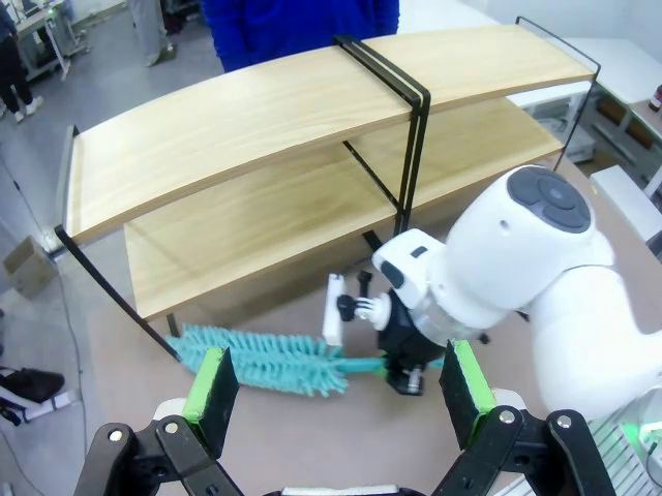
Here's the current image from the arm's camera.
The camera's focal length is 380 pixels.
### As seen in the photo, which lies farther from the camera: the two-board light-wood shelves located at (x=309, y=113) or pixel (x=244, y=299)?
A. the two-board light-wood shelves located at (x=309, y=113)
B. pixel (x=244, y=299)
B

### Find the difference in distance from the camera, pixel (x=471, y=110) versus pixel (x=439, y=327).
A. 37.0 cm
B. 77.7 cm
A

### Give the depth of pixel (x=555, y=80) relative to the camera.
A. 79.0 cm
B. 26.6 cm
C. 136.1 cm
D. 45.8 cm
D

